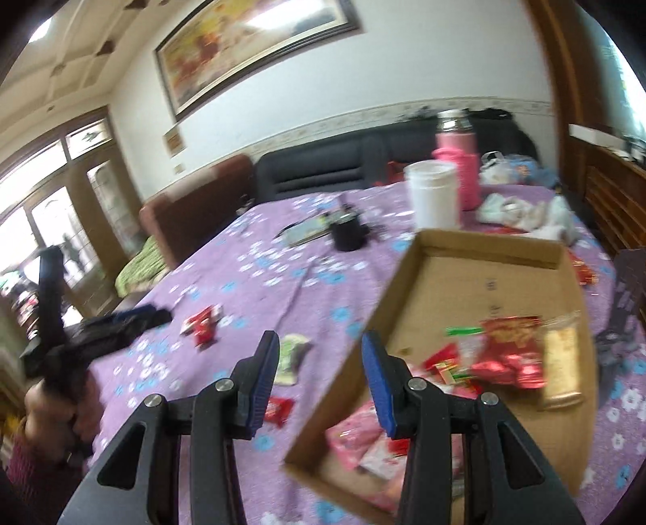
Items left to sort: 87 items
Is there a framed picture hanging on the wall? Yes, a framed picture hangs on the wall.
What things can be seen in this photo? There are snack packets, a cardboard box, a white container, a pink bottle, black gripper jaws, a sofa, a framed picture and a hand holding a black device.
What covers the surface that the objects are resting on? They are resting on a purple cloth with a floral pattern.
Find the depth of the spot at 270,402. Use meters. 0.212 metres
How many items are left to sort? There are 87 items left to sort.
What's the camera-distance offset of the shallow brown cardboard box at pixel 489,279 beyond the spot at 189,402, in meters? 0.174 metres
